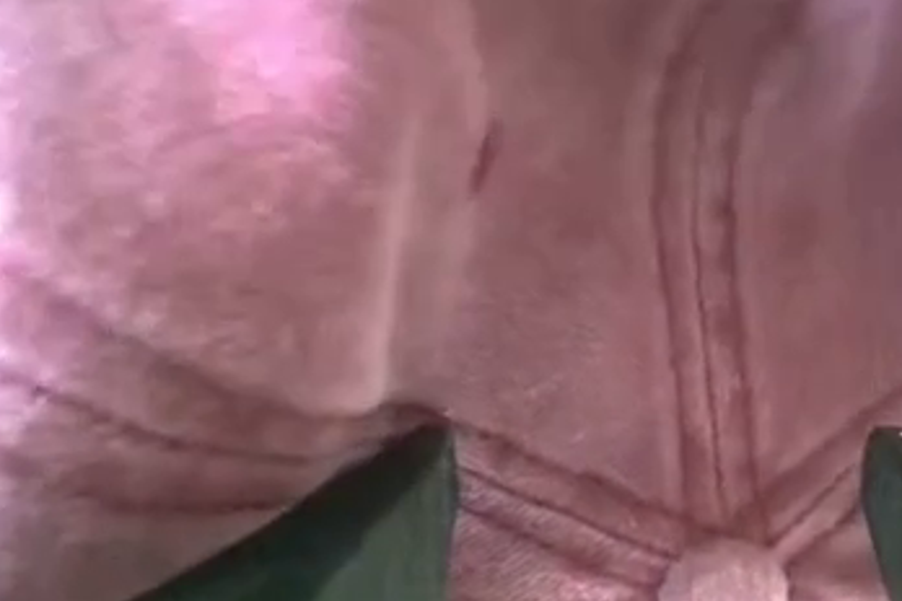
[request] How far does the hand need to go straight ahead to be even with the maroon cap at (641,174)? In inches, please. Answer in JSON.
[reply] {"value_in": 0.7}
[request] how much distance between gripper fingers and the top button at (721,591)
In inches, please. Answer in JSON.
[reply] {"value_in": 0.9}
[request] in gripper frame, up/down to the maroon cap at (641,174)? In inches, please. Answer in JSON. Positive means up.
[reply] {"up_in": 1.4}
